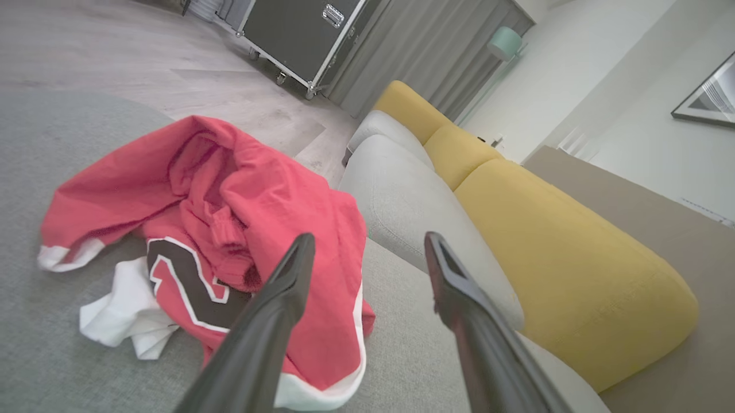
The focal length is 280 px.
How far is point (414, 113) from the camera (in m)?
2.665
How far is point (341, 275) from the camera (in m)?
0.186
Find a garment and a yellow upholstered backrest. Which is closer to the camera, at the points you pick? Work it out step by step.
Garment: at (195, 188), depth ≈ 19.4 cm
Yellow upholstered backrest: at (608, 302), depth ≈ 67.4 cm
Depths: 19.4 < 67.4
Closer to the camera: garment
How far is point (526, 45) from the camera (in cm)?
292.9
